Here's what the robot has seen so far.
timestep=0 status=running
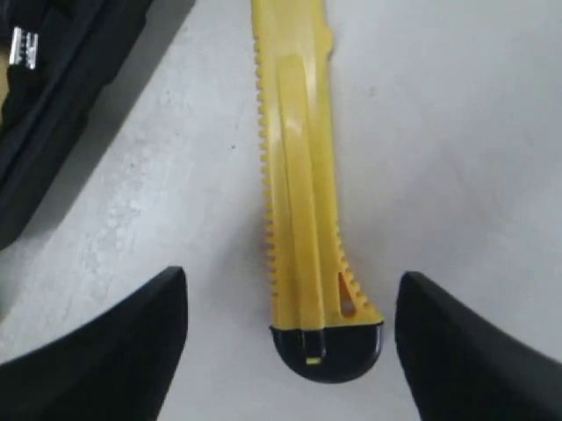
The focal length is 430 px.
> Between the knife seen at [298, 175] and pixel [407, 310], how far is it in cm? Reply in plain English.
The distance is about 5.2 centimeters.
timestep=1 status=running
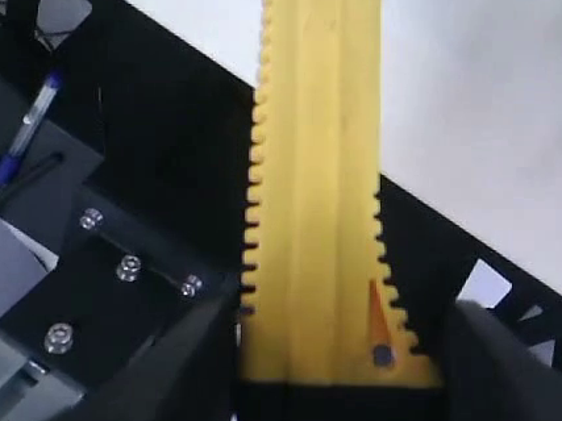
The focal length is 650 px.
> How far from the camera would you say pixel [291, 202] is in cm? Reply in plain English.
10.6 centimeters from the camera.
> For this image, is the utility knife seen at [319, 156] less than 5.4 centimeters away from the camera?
nope
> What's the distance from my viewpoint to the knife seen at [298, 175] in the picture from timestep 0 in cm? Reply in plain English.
Approximately 13.8 centimeters.
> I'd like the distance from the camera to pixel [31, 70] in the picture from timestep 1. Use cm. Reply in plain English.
About 40.5 centimeters from the camera.
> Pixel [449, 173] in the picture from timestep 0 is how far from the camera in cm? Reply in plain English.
Around 14.8 centimeters.
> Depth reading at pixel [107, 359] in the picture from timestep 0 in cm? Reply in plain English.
Roughly 7.1 centimeters.
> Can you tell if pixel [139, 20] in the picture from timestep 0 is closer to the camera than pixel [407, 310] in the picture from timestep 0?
nope
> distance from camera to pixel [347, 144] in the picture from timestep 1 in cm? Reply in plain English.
Around 10.4 centimeters.
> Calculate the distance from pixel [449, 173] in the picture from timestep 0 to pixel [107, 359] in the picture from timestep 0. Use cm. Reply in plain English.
Around 12.0 centimeters, point to point.
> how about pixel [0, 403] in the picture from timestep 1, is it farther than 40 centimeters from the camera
nope
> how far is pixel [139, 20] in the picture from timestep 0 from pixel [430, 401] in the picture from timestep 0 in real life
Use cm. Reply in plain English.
Estimated: 13.1 centimeters.
